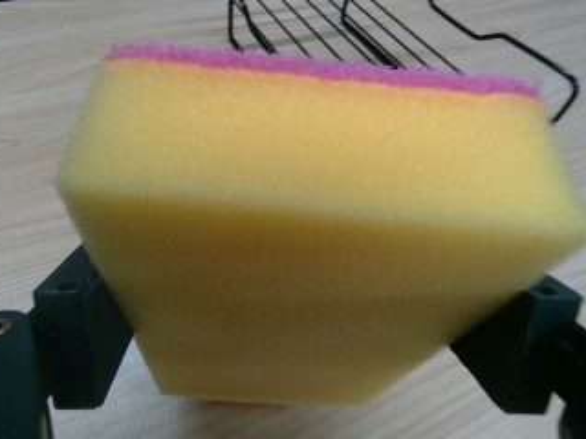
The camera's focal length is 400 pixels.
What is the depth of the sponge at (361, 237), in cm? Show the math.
Actual size ≈ 5.8 cm
Endpoints: (69, 210), (561, 257)
Size in the image = √((561 − 69)² + (257 − 210)²) = 494 px
Depth = focal length × actual size / size in the image = 400 × 5.8 / 494 = 4.7 cm
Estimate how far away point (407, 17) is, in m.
0.359
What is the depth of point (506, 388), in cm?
6.9
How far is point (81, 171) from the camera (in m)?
0.042
